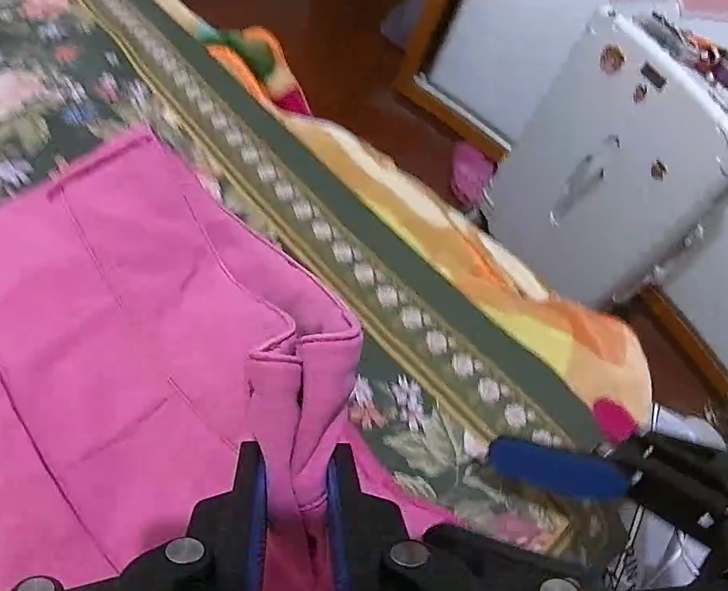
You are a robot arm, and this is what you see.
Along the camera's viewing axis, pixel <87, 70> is 29.0 cm out.
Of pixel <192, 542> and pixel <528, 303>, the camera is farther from pixel <528, 303>.
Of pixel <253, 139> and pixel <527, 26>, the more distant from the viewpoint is pixel <527, 26>.
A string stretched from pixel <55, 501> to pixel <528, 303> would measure 28.7 cm.
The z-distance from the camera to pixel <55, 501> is 13.0 cm.
